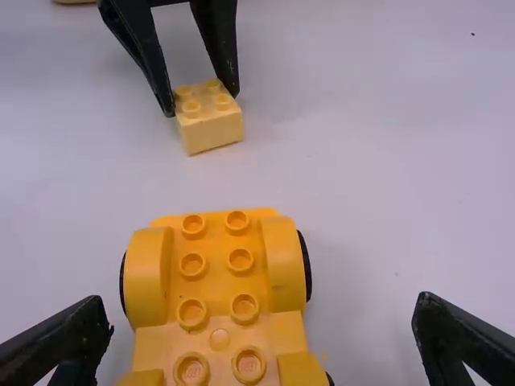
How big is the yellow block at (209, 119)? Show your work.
Actual span ~ 3.5 cm
Opposite edges: (199, 85), (217, 146)
Span in pixels = sqrt((217 - 199)**2 + (146 - 85)**2) = 64 px
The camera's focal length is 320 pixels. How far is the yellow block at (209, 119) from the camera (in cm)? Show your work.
Depth = focal length * actual span / span in pixels = 320 * 3.5 / 64 = 17.5 cm
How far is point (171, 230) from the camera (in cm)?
11.4
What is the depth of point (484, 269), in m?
0.13
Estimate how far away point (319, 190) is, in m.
0.16
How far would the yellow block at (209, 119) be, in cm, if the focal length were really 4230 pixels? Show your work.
Depth = focal length * actual span / span in pixels = 4230 * 3.5 / 64 = 231.3 cm
